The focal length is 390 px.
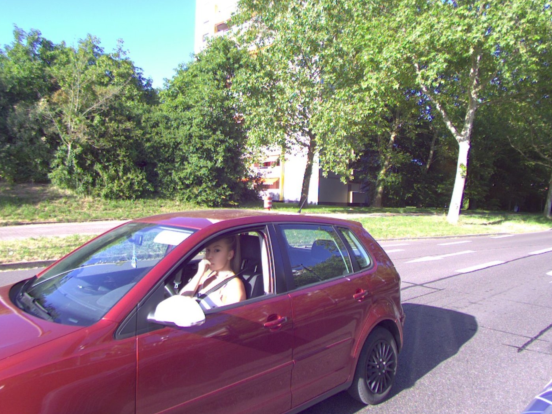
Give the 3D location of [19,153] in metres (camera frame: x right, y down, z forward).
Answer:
(-12.58, -2.53, 17.89)

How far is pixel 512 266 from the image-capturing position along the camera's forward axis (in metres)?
10.5

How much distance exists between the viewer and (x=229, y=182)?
23.6m

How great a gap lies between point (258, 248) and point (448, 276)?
6.30 m

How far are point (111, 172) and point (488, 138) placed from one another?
45342 millimetres

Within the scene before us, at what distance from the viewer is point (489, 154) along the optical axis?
152ft

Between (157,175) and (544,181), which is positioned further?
(544,181)

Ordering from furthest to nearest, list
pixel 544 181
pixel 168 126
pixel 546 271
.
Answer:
1. pixel 544 181
2. pixel 168 126
3. pixel 546 271

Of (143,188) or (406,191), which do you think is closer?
(143,188)

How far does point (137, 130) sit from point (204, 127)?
3887mm

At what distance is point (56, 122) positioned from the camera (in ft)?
60.6

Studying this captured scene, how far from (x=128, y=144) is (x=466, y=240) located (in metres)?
16.7

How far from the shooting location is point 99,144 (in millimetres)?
18028

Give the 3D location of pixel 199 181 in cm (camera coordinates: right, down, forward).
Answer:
(-447, -141, 2212)

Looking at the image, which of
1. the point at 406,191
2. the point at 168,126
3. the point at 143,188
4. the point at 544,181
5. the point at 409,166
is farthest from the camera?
the point at 544,181

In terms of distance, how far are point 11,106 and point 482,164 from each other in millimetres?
45577

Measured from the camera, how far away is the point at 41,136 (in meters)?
18.4

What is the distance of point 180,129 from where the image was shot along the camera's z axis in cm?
2237

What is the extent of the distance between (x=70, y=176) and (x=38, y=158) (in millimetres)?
1720

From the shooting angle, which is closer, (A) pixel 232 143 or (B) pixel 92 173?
(B) pixel 92 173

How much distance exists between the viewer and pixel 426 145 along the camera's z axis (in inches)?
1775

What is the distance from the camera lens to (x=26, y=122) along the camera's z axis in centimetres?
1811

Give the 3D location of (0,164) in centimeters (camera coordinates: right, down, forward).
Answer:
(-1279, -189, 1688)
